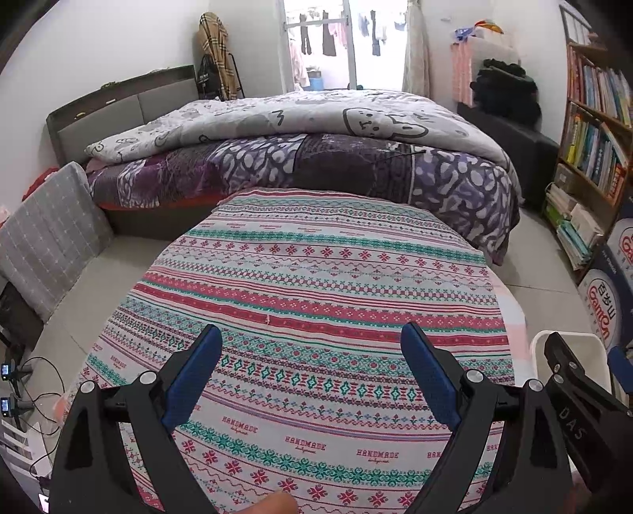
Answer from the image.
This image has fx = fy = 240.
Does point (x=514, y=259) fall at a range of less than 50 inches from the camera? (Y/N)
Y
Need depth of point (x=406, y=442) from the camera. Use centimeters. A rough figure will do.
17 centimeters
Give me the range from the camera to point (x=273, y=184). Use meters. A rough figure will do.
0.56 meters
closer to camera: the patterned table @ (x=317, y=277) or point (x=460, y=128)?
The patterned table @ (x=317, y=277)
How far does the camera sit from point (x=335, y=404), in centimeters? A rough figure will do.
21 centimeters
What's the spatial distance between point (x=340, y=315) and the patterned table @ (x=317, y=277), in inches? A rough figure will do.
3 inches
